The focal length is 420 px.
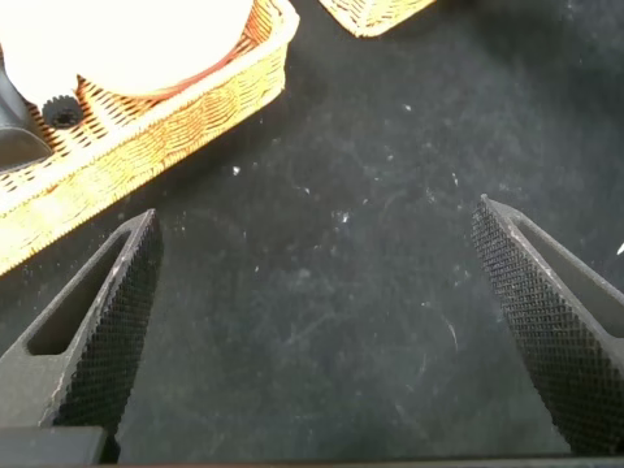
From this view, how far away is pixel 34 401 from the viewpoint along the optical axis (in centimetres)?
6.4

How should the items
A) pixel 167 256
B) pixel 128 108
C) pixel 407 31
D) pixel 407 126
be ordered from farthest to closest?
1. pixel 407 31
2. pixel 407 126
3. pixel 128 108
4. pixel 167 256

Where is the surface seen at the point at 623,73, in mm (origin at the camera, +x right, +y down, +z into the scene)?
(299, -155, 422)

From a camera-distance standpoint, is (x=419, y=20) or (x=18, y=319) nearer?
(x=18, y=319)

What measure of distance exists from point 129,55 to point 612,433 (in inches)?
11.47

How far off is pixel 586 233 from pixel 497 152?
0.097m

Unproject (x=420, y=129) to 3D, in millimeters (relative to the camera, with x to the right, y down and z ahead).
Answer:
(91, -89, 363)

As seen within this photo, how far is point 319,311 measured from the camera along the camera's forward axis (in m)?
0.298

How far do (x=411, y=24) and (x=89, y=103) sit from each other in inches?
11.57

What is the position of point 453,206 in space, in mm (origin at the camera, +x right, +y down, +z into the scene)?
(112, -23, 345)

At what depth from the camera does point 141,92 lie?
264 mm

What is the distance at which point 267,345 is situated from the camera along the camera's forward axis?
0.285 metres

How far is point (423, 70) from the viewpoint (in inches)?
15.07

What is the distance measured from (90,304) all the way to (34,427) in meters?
0.029

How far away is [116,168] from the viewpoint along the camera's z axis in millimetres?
265

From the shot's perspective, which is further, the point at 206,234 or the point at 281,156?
the point at 281,156

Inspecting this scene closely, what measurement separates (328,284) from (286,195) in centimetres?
7.4

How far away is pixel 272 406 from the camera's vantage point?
273 mm

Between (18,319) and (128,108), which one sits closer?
(18,319)

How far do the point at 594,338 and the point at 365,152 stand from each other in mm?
281

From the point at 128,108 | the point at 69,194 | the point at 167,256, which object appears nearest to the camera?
the point at 69,194

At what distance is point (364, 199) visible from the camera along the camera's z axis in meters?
0.333

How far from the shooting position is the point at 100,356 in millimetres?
79
